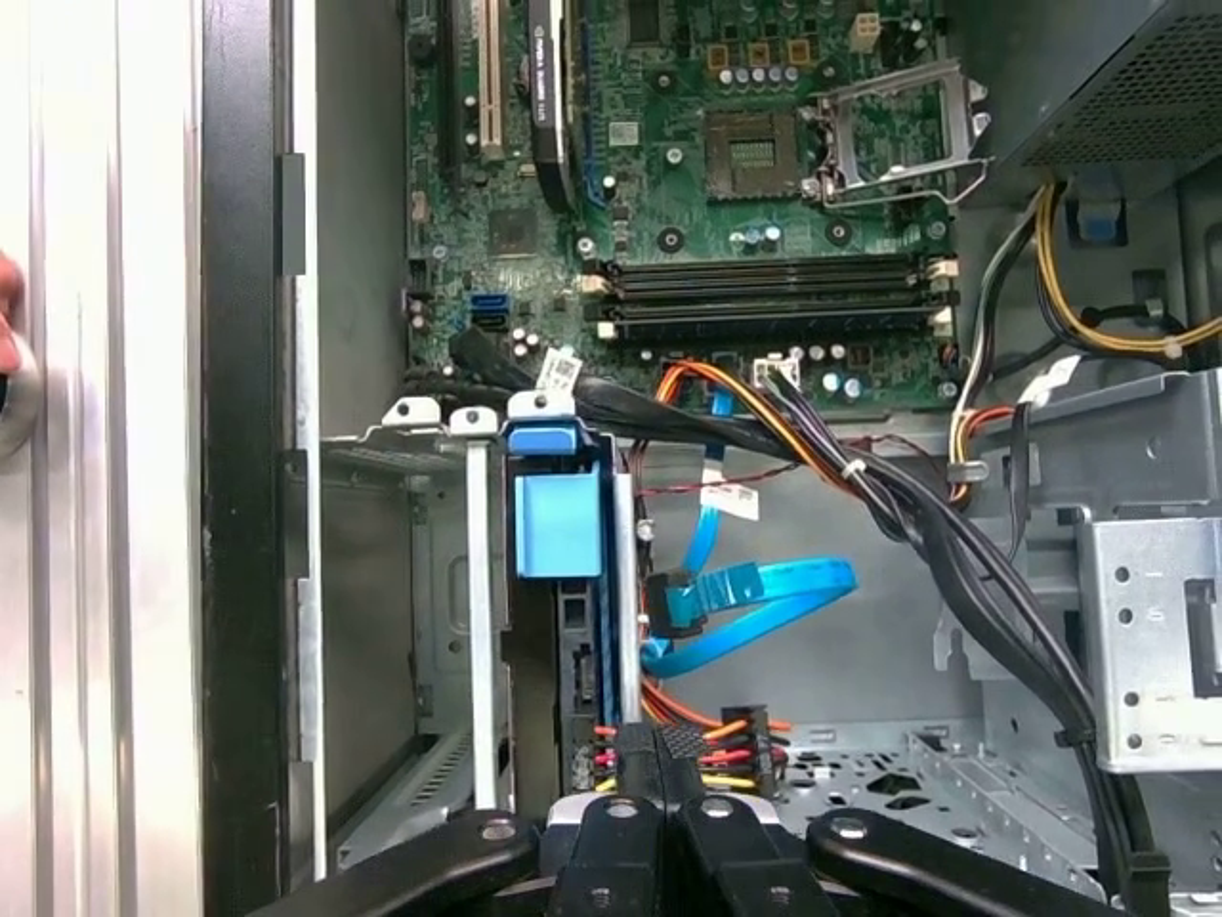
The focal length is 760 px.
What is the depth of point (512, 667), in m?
0.198
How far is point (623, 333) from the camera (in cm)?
32.7
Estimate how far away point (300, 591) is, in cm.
18.6
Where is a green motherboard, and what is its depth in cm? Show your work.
Location: (694, 144)
Edge pixels: (409, 207), (946, 207)
Size in the image = 946 - 409 = 537 px
Actual size ~ 24.0 cm
Distance from the camera = focal length * actual size / size in the image = 760 * 24.0 / 537 = 34.0 cm
